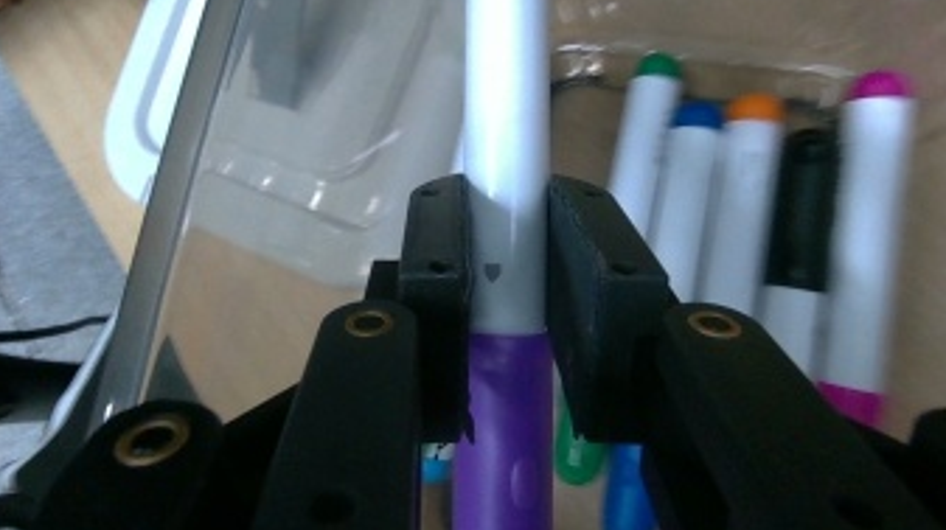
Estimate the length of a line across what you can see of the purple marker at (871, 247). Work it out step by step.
Real span ≈ 1.7 cm
Endpoints: (833, 243), (897, 250)
Span in pixels = √((897 − 833)² + (250 − 243)²) = 64 px
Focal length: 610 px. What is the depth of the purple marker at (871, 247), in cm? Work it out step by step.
Depth = focal length × real span / span in pixels = 610 × 1.7 / 64 = 16.2 cm
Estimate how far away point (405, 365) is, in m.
0.066
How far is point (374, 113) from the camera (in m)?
0.235
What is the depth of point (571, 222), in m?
0.089
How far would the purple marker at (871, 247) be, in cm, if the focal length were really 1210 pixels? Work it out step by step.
Depth = focal length × real span / span in pixels = 1210 × 1.7 / 64 = 32.1 cm
